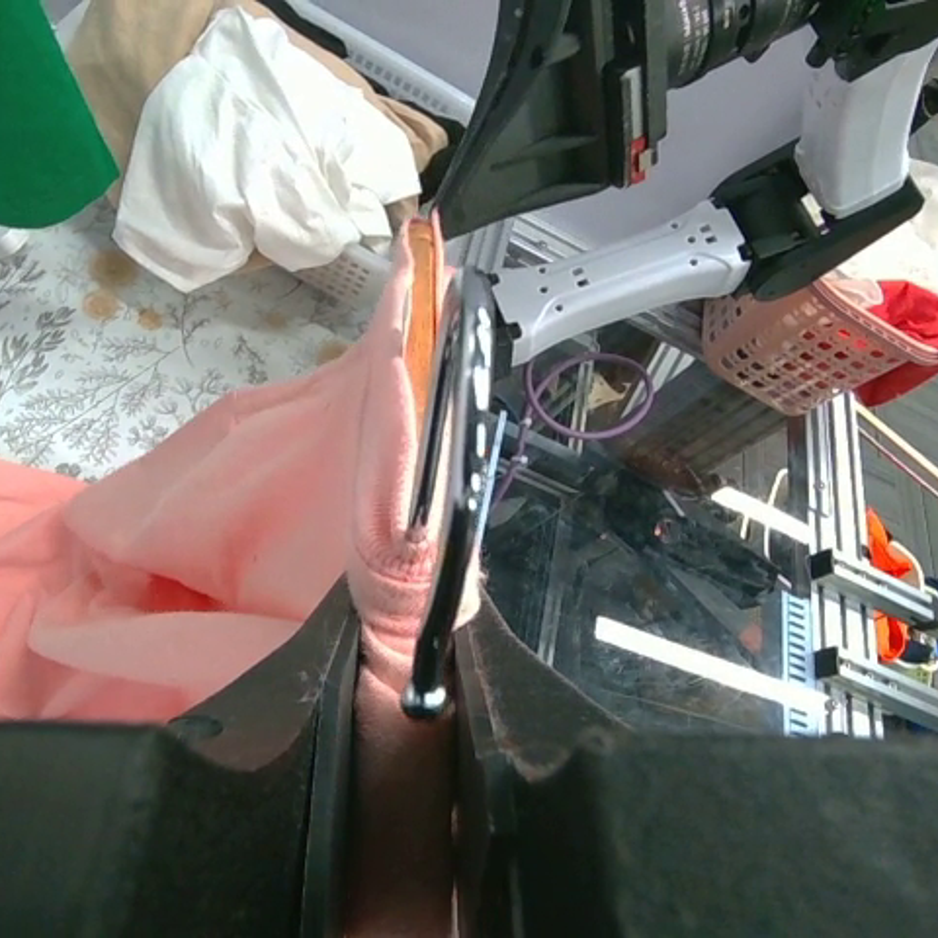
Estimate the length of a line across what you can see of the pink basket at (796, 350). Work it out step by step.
True span ≈ 19.7 cm
Opposite edges: (707, 365), (902, 332)
Apparent span = sqrt((902 - 707)^2 + (365 - 332)^2) = 198 px
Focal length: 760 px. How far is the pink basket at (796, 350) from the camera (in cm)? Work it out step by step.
Distance from the camera = focal length * true span / apparent span = 760 * 19.7 / 198 = 75.6 cm
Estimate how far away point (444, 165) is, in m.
0.72
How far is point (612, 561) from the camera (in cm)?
72.3
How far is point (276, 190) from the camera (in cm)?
54.6
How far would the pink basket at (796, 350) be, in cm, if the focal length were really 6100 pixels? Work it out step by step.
Distance from the camera = focal length * true span / apparent span = 6100 * 19.7 / 198 = 606.9 cm
